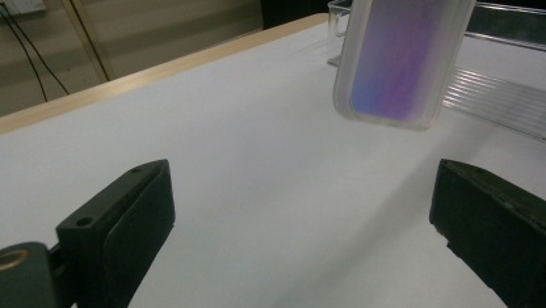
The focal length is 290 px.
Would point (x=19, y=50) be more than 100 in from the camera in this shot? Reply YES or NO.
NO.
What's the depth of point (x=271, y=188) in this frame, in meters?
0.220 m.
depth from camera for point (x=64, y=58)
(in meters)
1.177 m.
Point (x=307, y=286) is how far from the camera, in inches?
6.4 in.
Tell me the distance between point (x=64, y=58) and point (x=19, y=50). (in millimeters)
146 mm.
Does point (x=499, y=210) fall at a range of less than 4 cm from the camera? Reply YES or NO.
NO.
